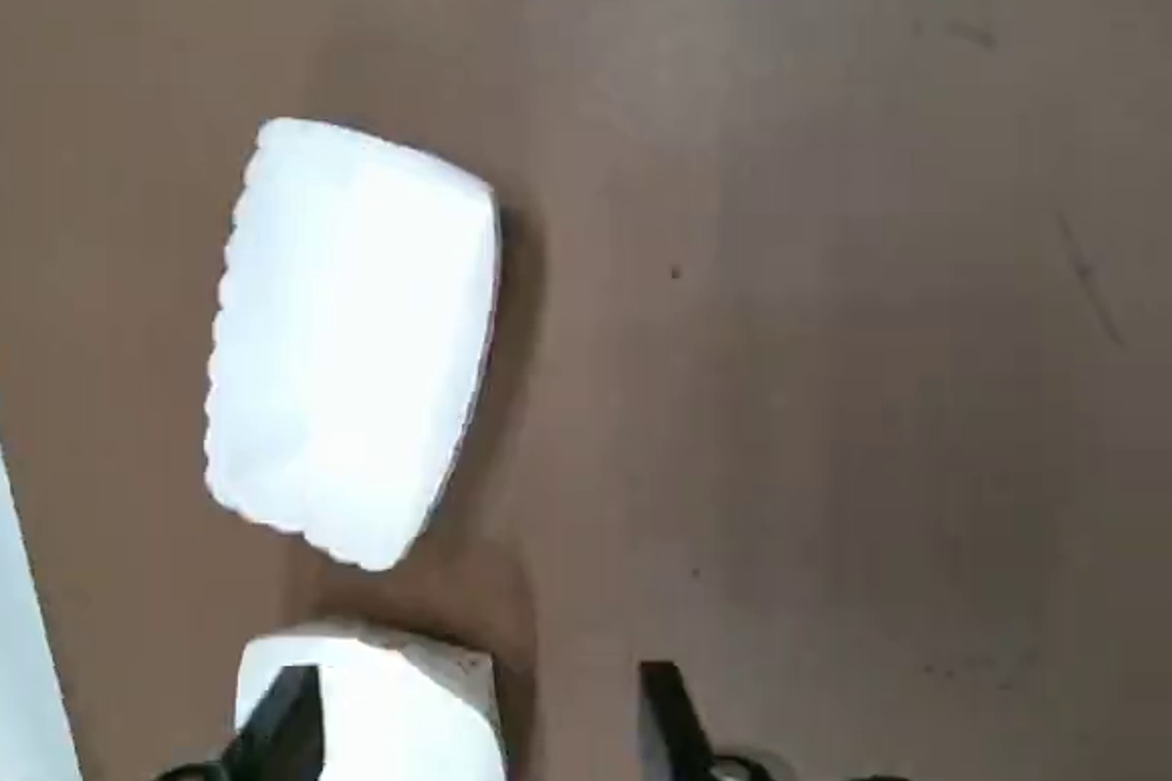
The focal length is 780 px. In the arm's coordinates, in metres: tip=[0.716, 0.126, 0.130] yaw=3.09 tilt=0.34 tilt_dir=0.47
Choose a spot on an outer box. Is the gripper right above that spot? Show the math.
Outer box: pixel (388, 751)
Spot straight below the gripper: (610, 474)
Offset right in the image ≈ -0.071 m
Offset up in the image ≈ -0.100 m
Image right, in the arm's axes = (cos(yaw), sin(yaw)) = (cos(3.09), sin(3.09)) = (-0.999, 0.052)
Image up, in the arm's axes = (-sin(yaw), cos(yaw)) = (-0.052, -0.999)
Move = offset right * image right + offset up * image up = -0.071 * (-0.999, 0.052) + (-0.100) * (-0.052, -0.999) = (0.076, 0.096) m
New position = tip + move = (0.716, 0.126) + (0.076, 0.096) = (0.792, 0.222) m
Distance to move = sqrt(0.076^2 + 0.096^2) = 0.122 m
Lined up (within 0.02 m)? 0.122 >= 0.02, so no
